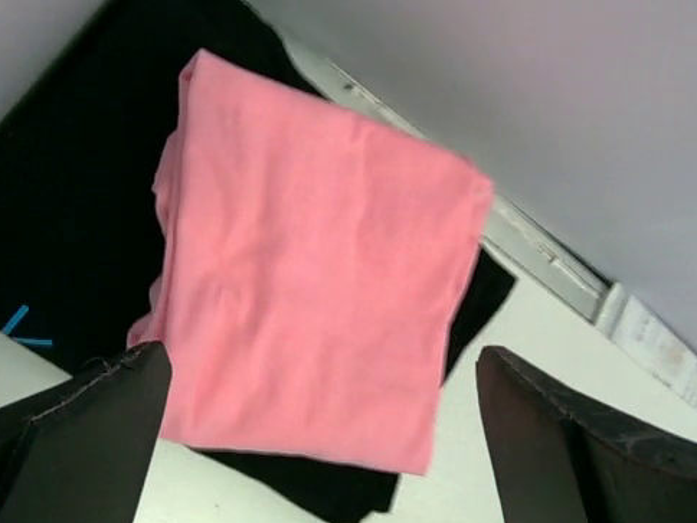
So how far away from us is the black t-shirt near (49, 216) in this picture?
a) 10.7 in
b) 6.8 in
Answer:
a
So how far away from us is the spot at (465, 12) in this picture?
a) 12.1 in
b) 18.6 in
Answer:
a
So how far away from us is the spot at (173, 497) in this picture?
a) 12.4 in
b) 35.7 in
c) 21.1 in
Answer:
a
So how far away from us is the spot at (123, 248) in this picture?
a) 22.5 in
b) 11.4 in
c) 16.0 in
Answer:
b
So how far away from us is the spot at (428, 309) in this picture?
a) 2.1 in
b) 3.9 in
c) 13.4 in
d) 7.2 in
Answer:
c
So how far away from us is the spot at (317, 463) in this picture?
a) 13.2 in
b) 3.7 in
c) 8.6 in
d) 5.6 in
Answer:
a
